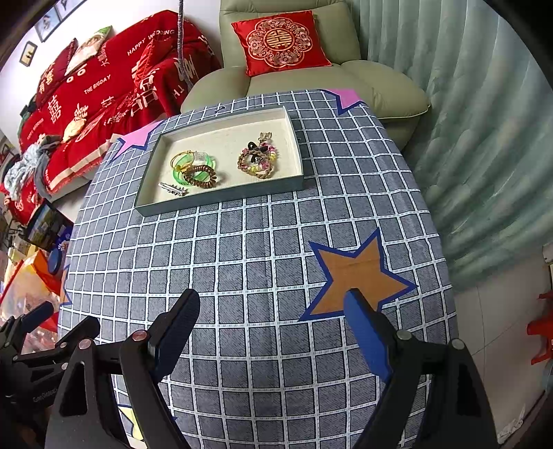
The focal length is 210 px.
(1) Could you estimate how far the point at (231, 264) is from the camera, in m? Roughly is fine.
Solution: about 0.28 metres
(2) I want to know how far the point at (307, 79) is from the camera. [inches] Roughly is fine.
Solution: about 27 inches
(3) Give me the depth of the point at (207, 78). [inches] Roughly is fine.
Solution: about 27 inches
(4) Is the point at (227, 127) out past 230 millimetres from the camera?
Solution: yep
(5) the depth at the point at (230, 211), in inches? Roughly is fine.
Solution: about 12 inches
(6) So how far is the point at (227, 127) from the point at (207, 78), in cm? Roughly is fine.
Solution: about 55 centimetres
